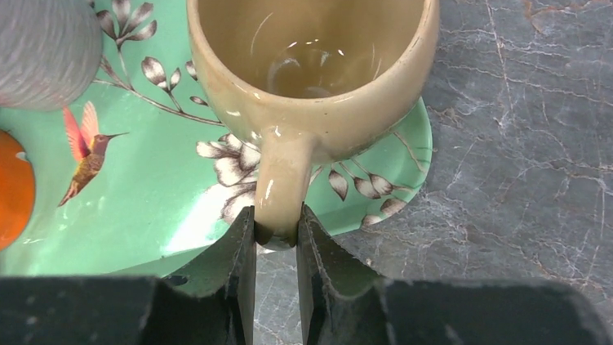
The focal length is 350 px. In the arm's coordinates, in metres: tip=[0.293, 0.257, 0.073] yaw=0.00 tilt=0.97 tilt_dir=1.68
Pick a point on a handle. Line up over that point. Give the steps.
Handle: at (286, 147)
Where the gripper would land: (277, 213)
Offset right in the image ≈ 0.008 m
Offset up in the image ≈ 0.024 m
Image right, in the arm's axes = (cos(yaw), sin(yaw)) = (cos(0.00), sin(0.00)) = (1.000, 0.000)
Image up, in the arm's axes = (-sin(yaw), cos(yaw)) = (0.000, 1.000)
Move = offset right × image right + offset up × image up = 0.008 × (1.000, 0.000) + 0.024 × (0.000, 1.000) = (0.008, 0.024) m
Goal = tip + move = (0.293, 0.257) + (0.008, 0.024) = (0.301, 0.281) m
Distance to move = √(0.008² + 0.024²) = 0.025 m
Lined up before the move (within 0.02 m)? 0.025 ≥ 0.02, so no
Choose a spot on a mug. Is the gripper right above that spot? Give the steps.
Mug: at (313, 47)
Where the gripper would land: (277, 213)
Offset right in the image ≈ 0.014 m
Offset up in the image ≈ 0.081 m
Image right, in the arm's axes = (cos(yaw), sin(yaw)) = (cos(0.00), sin(0.00)) = (1.000, 0.000)
Image up, in the arm's axes = (-sin(yaw), cos(yaw)) = (0.000, 1.000)
Move = offset right × image right + offset up × image up = 0.014 × (1.000, 0.000) + 0.081 × (0.000, 1.000) = (0.014, 0.081) m
Goal = tip + move = (0.293, 0.257) + (0.014, 0.081) = (0.307, 0.338) m
Distance to move = √(0.014² + 0.081²) = 0.082 m
Lined up (within 0.02 m)? 0.082 ≥ 0.02, so no
